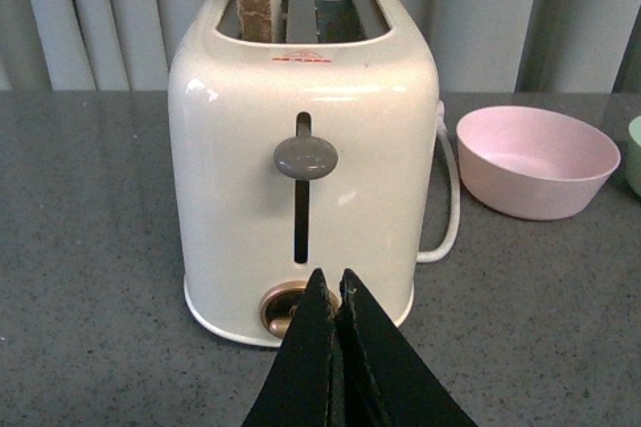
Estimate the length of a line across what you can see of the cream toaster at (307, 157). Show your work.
Real size ≈ 12.1 cm
Edges: (173, 164), (433, 151)
Size in pixels = sqrt((433 - 173)^2 + (164 - 151)^2) = 260 px
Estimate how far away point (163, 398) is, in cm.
27.0
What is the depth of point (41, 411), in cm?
26.5
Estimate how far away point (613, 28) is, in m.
0.560
